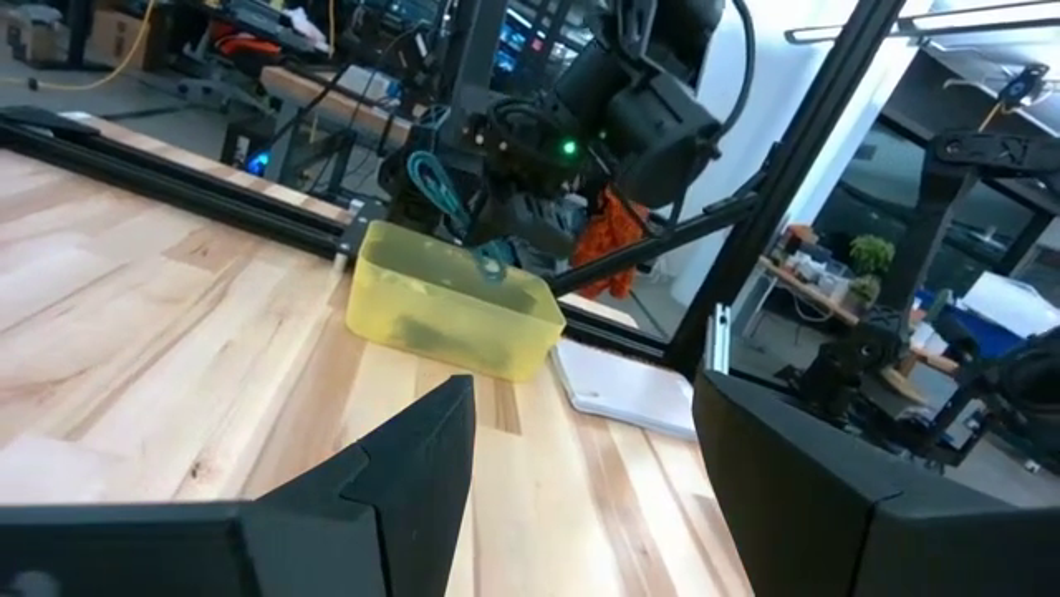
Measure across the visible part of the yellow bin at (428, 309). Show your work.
Real span ≈ 17.3 cm
Opposite edges: (355, 273), (555, 342)
Span in the image = √((555 - 355)² + (342 - 273)²) = 212 px
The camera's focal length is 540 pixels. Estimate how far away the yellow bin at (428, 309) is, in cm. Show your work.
Distance from the camera = focal length × real span / span in the image = 540 × 17.3 / 212 = 44.1 cm
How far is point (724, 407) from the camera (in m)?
0.091
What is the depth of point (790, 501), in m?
0.073
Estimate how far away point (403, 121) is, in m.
1.637
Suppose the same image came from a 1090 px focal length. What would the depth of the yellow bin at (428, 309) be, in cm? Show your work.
Distance from the camera = focal length × real span / span in the image = 1090 × 17.3 / 212 = 88.9 cm
